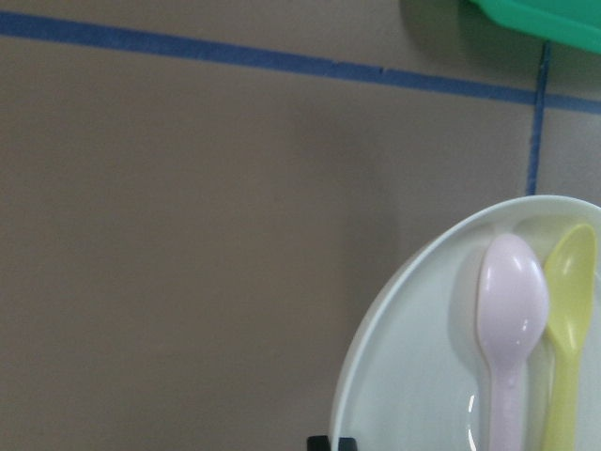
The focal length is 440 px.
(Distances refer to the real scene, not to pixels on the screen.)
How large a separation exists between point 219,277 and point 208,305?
1.7 centimetres

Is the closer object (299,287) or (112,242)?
(112,242)

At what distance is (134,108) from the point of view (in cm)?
21.8

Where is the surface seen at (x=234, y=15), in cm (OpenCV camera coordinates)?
(-3.6, -11.4, 23.3)

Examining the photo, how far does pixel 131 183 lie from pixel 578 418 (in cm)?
24.7

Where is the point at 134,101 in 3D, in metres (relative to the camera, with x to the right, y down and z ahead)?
(-0.083, -0.063, 0.218)

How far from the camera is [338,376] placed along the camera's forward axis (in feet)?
0.920

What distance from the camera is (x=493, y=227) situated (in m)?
0.191

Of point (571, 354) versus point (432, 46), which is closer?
point (571, 354)

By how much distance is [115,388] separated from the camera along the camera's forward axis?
0.751 feet

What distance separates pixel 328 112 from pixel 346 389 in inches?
6.37

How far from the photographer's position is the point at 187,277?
23.7 cm

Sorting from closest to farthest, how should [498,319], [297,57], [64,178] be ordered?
[498,319], [64,178], [297,57]

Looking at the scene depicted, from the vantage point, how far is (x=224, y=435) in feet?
0.835

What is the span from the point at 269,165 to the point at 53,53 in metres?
0.117

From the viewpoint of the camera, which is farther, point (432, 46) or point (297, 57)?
point (432, 46)

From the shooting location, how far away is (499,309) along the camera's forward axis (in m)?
0.188

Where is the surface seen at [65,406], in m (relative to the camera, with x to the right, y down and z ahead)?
(-0.119, 0.090, 0.220)

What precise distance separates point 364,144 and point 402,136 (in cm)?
2.8

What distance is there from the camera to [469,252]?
0.620ft

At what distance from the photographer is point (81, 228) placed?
21.5cm

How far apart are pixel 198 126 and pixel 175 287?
0.087m

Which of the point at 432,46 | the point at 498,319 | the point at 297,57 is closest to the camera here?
the point at 498,319
